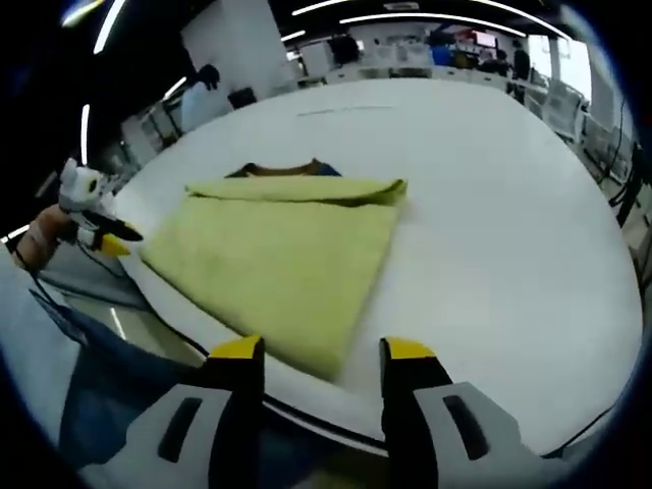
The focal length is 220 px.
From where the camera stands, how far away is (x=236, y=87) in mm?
2245

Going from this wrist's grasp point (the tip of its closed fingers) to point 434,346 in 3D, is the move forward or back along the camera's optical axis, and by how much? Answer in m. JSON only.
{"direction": "back", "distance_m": 0.022}

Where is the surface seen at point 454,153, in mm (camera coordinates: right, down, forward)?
(179, -125, 231)

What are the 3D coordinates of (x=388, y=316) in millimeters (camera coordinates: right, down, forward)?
(42, 45, 127)

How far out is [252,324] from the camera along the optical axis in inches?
5.52

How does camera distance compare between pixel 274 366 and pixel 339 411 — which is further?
pixel 274 366

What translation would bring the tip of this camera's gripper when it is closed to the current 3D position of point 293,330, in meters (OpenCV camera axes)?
(-0.029, -0.001, 0.003)

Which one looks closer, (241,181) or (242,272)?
(242,272)

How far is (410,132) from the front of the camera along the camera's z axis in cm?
29.7

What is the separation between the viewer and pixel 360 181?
0.205m

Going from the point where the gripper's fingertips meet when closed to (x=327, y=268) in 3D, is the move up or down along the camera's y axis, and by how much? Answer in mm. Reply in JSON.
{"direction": "up", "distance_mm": 39}

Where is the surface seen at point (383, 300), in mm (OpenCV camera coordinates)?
(41, 36, 135)

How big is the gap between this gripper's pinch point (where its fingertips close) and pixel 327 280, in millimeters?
39

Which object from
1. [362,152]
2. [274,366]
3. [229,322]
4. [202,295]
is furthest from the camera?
[362,152]

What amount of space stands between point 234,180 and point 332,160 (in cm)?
14.9

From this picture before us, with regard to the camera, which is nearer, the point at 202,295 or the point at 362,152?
the point at 202,295

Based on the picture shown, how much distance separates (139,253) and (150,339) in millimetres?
204

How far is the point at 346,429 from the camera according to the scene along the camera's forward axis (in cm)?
8.8

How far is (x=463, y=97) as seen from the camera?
430 millimetres

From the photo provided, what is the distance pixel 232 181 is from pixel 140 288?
21.4 centimetres

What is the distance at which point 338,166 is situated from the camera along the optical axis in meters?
0.268

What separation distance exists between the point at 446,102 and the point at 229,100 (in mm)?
2706

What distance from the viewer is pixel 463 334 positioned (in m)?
0.103

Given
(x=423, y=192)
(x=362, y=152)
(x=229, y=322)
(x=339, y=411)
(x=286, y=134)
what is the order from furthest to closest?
(x=286, y=134)
(x=362, y=152)
(x=423, y=192)
(x=229, y=322)
(x=339, y=411)

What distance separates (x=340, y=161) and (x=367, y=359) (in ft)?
0.804

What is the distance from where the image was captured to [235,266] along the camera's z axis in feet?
0.605

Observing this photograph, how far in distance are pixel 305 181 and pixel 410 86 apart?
2.377 ft
